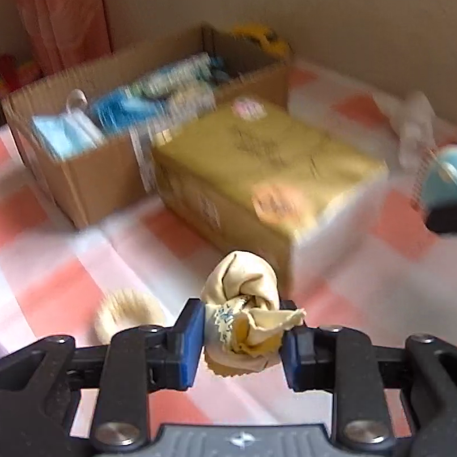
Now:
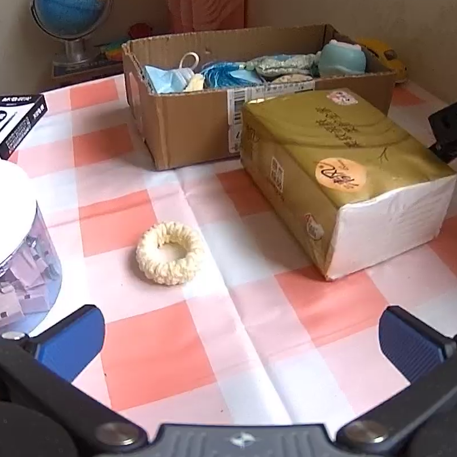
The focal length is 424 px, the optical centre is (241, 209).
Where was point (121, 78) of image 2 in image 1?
[6, 134]
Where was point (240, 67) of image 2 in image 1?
[127, 93]
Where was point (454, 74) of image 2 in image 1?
[341, 41]
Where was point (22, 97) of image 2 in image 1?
out of view
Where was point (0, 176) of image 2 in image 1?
out of view
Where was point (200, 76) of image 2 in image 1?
[95, 120]
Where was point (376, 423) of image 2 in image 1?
on the gripper
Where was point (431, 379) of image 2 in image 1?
on the gripper
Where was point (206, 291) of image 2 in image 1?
hidden
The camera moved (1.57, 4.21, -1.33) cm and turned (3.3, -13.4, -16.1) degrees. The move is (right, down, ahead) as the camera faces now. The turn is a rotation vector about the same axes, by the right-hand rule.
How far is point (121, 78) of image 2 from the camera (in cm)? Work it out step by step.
Match in image 1: (6, 134)
Lens distortion: too large to triangulate
Depth ~ 48.1 cm
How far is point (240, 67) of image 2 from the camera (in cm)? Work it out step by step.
Match in image 1: (127, 93)
Lens distortion: too large to triangulate
Depth ~ 39.9 cm
